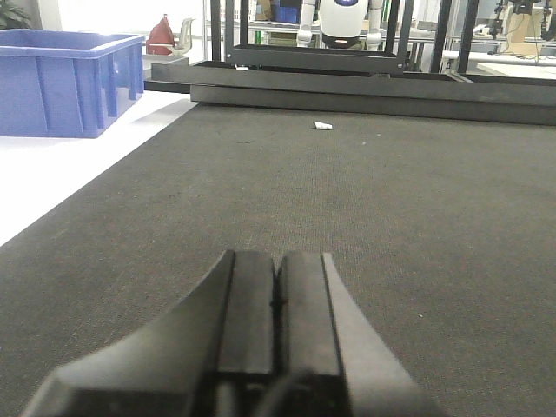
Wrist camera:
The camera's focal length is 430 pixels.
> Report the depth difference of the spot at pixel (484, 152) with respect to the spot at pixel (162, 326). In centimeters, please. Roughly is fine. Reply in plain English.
The spot at pixel (484, 152) is farther by 66 centimeters.
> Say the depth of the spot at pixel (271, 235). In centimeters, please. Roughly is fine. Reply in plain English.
The camera is 44 centimeters from the spot at pixel (271, 235).
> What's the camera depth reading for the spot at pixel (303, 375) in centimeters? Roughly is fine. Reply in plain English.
About 7 centimeters from the camera.
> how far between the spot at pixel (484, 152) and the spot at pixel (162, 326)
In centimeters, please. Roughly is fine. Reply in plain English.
My estimate is 77 centimeters.
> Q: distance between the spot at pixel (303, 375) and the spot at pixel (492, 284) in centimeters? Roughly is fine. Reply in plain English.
Close to 36 centimeters.
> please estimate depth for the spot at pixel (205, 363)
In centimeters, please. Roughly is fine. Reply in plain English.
Estimated at 7 centimeters.
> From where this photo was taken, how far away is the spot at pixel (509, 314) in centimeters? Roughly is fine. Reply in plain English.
Close to 34 centimeters.
